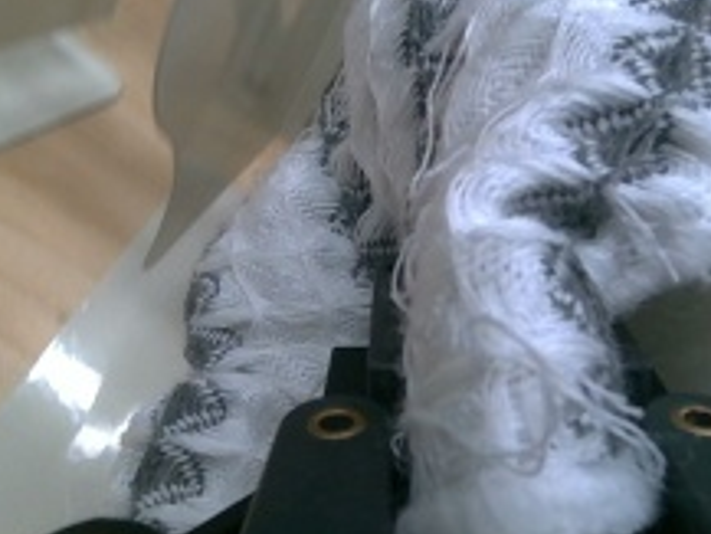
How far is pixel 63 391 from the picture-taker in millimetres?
183

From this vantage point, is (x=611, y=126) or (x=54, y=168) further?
(x=54, y=168)

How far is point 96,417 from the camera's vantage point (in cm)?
18.2

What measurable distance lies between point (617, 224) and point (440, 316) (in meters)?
0.02

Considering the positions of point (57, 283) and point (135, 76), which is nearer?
point (57, 283)

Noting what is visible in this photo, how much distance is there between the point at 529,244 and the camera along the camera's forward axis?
7.3 cm

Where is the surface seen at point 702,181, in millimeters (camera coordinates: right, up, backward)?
(39, 10, -77)

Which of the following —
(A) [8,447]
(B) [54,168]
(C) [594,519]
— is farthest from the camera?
(B) [54,168]

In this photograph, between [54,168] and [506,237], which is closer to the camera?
[506,237]

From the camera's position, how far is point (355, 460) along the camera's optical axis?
0.07 m

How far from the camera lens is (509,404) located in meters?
0.07

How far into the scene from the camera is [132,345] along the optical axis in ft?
0.65

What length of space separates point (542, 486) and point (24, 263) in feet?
0.57

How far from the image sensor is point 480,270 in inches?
2.86

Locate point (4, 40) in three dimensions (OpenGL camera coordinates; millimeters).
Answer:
(-98, 64, -208)

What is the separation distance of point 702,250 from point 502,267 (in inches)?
0.92

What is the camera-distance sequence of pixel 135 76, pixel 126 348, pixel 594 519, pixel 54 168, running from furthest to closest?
pixel 135 76 → pixel 54 168 → pixel 126 348 → pixel 594 519

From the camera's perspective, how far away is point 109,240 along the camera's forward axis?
8.45 inches

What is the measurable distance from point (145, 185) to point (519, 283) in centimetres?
18.4

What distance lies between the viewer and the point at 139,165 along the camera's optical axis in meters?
0.24

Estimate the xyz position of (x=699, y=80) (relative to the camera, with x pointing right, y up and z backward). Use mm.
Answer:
(40, 22, -79)
